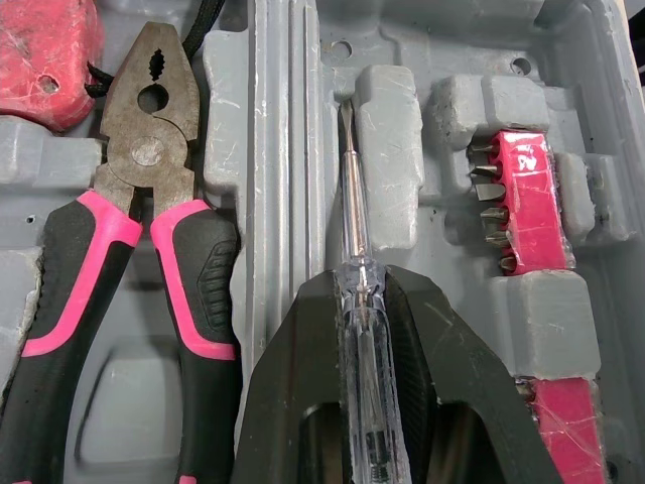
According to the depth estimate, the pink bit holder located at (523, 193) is 0.12 metres from the camera.
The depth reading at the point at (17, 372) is 0.10 metres.
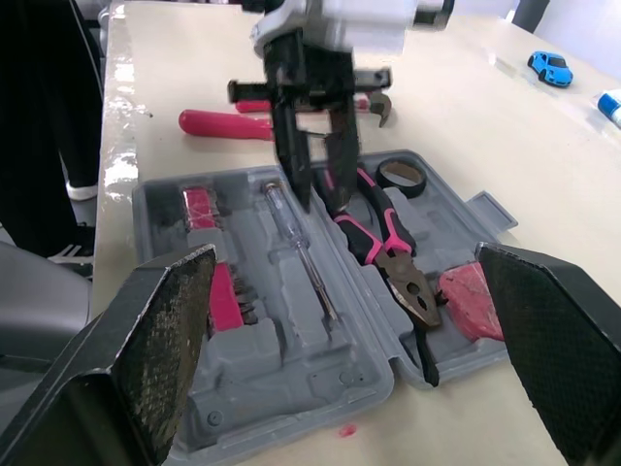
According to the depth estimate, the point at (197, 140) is 0.36 metres from the camera.
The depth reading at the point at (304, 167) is 0.23 metres.
